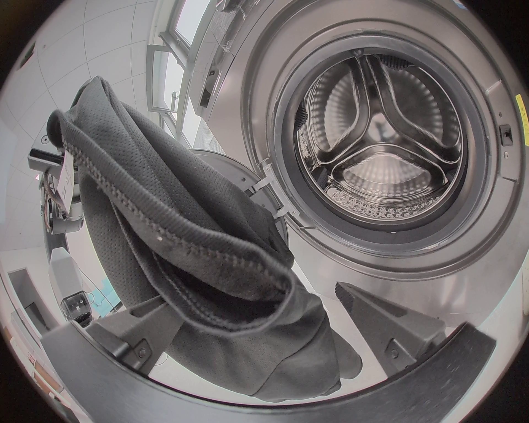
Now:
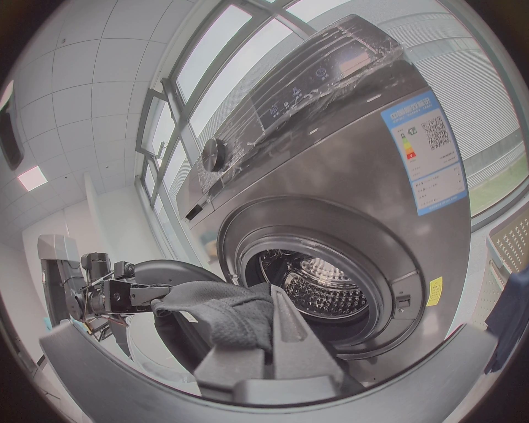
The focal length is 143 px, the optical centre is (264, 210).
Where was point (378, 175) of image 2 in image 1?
out of view
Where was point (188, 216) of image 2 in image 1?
[203, 103]
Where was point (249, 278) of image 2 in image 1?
[287, 155]
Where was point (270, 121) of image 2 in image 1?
out of view
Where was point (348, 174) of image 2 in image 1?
out of view
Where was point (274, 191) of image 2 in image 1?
out of view
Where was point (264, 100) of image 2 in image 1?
out of view
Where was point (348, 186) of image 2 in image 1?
out of view
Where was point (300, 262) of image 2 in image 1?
[343, 171]
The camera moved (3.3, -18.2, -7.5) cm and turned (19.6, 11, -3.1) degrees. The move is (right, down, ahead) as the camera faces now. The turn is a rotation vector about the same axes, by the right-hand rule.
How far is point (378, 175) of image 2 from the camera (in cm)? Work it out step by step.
Same point in image 1: out of view, so can't triangulate
Depth ≈ 11.7 cm
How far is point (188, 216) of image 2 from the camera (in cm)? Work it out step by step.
Same point in image 1: (203, 103)
Lens distortion: too large to triangulate
Depth ≈ 38.7 cm
